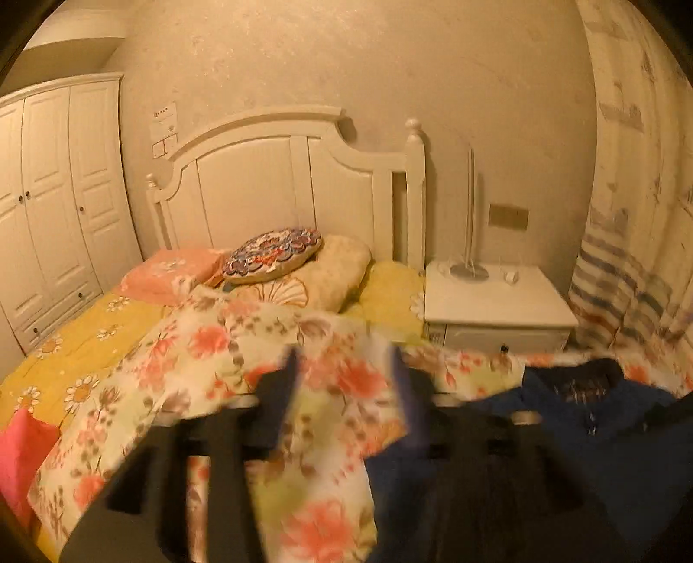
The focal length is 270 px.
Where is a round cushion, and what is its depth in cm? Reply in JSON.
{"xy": [273, 253], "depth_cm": 83.2}
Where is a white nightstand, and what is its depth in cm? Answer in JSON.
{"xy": [494, 303], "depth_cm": 73.4}
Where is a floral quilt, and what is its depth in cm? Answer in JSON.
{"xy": [207, 347], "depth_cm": 33.7}
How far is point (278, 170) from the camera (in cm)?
101.4
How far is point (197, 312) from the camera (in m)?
0.41
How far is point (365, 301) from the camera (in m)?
0.83
